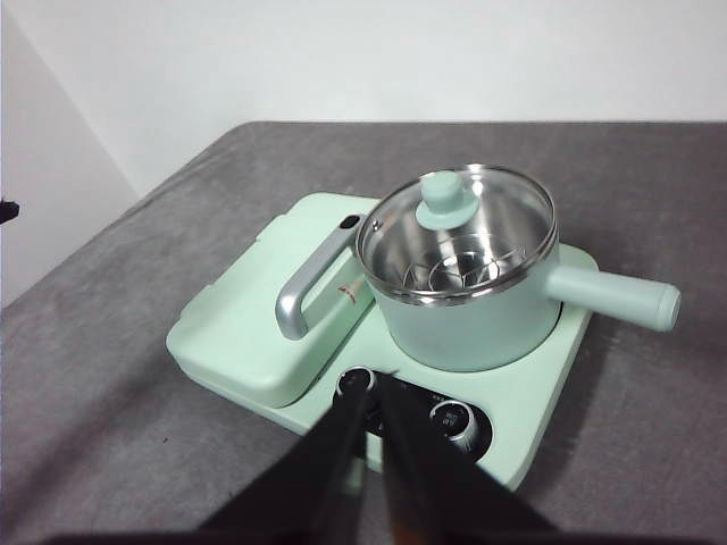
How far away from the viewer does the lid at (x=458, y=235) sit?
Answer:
Somewhere near 0.403 m.
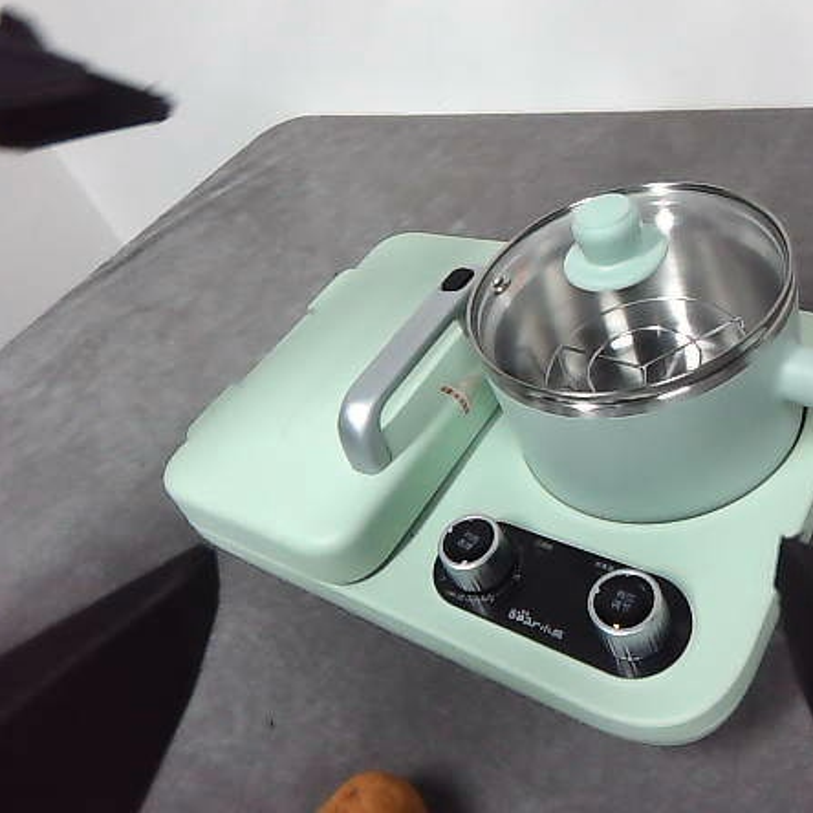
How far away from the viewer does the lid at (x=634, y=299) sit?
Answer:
Somewhere near 0.399 m.
